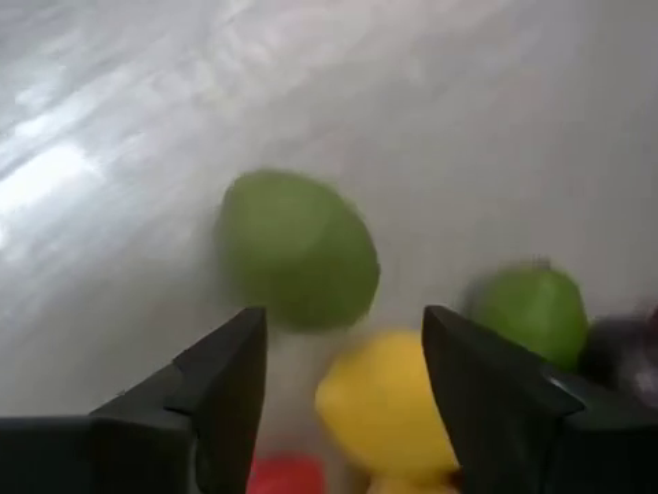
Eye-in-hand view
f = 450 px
Is the spot at pixel 584,279 nearer the camera than the spot at pixel 459,439, or is it the reverse? Return JSON.

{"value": "spot at pixel 459,439"}

Is the spot at pixel 462,169 nearer the camera than the spot at pixel 632,95, or is it the reverse? Return JSON.

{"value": "spot at pixel 462,169"}

Is the spot at pixel 431,155 nearer the camera than the spot at pixel 536,139, or is it the reverse? Return JSON.

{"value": "spot at pixel 431,155"}

Could you estimate how far the spot at pixel 30,249 is from the camera? (Unit: inches) Return JSON.

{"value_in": 5}

Taking depth into account, what's the distance between the spot at pixel 632,95 and the spot at pixel 431,155? (Unit: inches) Return JSON.

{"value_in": 7}

